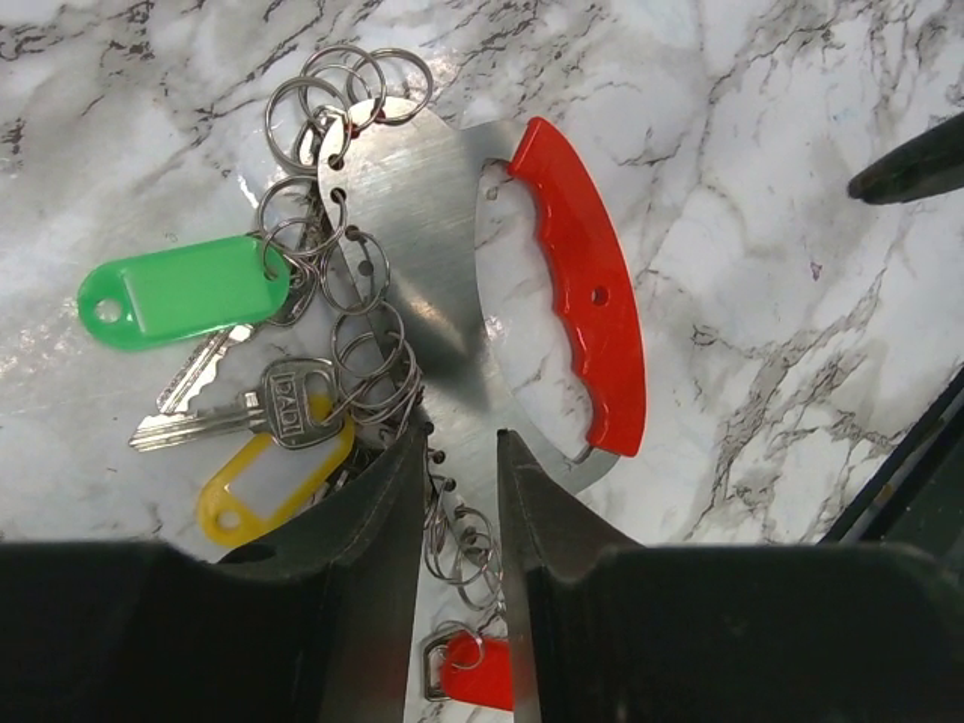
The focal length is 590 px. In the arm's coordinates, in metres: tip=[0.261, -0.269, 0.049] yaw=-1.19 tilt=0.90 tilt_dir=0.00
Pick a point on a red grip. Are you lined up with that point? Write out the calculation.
Red grip: pixel (594, 305)
Going straight down, the gripper lands at: (421, 426)
Gap right in the picture ≈ 0.059 m
Gap up in the picture ≈ 0.037 m
Picture right, in the arm's axes = (cos(yaw), sin(yaw)) = (cos(-1.19), sin(-1.19)) = (0.372, -0.928)
Picture up, in the arm's axes = (-sin(yaw), cos(yaw)) = (0.928, 0.372)
Move = gap right × picture right + gap up × picture up = 0.059 × (0.372, -0.928) + 0.037 × (0.928, 0.372) = (0.056, -0.041) m
New position = tip + move = (0.261, -0.269) + (0.056, -0.041) = (0.317, -0.310) m
Distance to move = √(0.056² + (-0.041)²) = 0.069 m
Lined up (within 0.02 m)? 0.069 ≥ 0.02, so no
